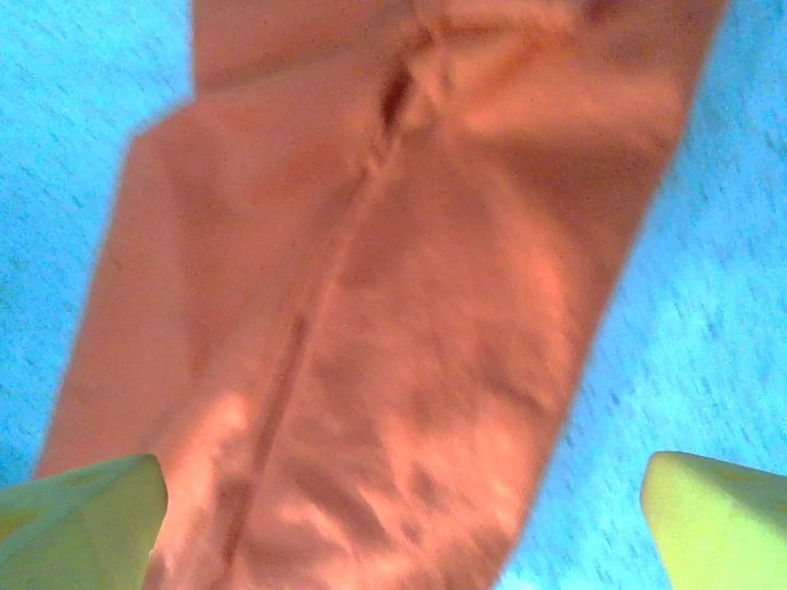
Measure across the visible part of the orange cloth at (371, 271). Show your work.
Actual span: about 22.5 cm
Opposite edges: (119, 183), (587, 348)
Span in pixels = sqrt((587 - 119)^2 + (348 - 183)^2) = 496 px
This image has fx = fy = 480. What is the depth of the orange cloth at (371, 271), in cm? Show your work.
Distance = focal length * actual span / span in pixels = 480 * 22.5 / 496 = 21.8 cm
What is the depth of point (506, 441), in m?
0.195
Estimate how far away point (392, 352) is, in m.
0.204
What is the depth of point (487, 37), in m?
0.195
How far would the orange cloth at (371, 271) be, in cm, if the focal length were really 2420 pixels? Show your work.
Distance = focal length * actual span / span in pixels = 2420 * 22.5 / 496 = 109.8 cm
